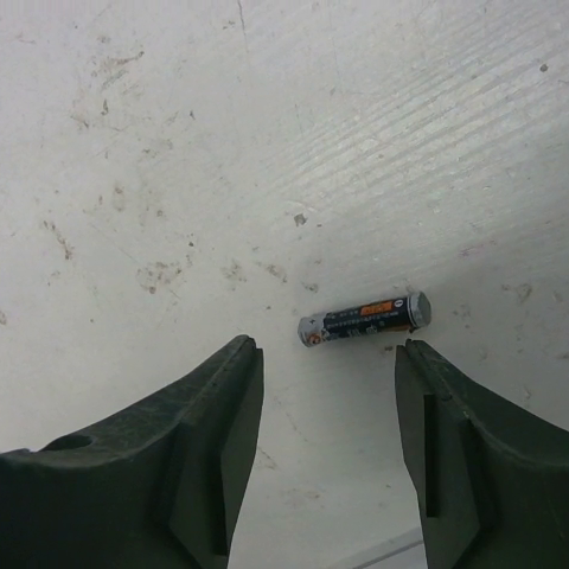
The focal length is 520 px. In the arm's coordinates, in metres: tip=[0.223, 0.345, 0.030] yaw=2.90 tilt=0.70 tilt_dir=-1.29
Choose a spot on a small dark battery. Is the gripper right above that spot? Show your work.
Small dark battery: pixel (396, 314)
Spot straight below the gripper: (344, 332)
Gap right in the image ≈ 0.017 m
Gap up in the image ≈ 0.007 m
Image right, in the arm's axes = (cos(yaw), sin(yaw)) = (cos(2.90), sin(2.90)) = (-0.971, 0.239)
Image up, in the arm's axes = (-sin(yaw), cos(yaw)) = (-0.239, -0.971)
Move = gap right × image right + gap up × image up = 0.017 × (-0.971, 0.239) + 0.007 × (-0.239, -0.971) = (-0.018, -0.003) m
Goal = tip + move = (0.223, 0.345) + (-0.018, -0.003) = (0.205, 0.342) m
Distance to move = √((-0.018)² + (-0.003)²) = 0.018 m
Lined up (within 0.02 m)? 0.018 < 0.02, so yes
